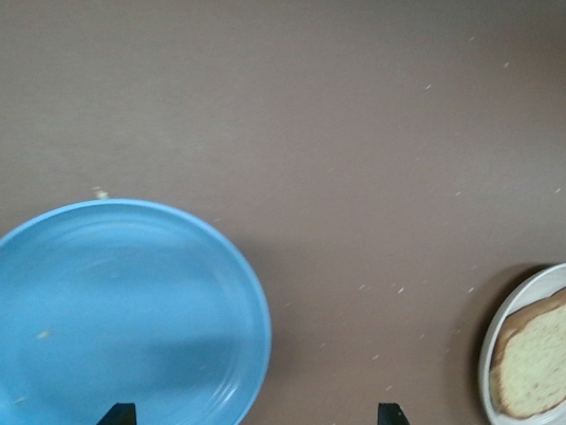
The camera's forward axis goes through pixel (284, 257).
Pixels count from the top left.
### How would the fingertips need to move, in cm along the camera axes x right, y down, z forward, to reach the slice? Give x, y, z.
[26.9, 2.6, 23.4]

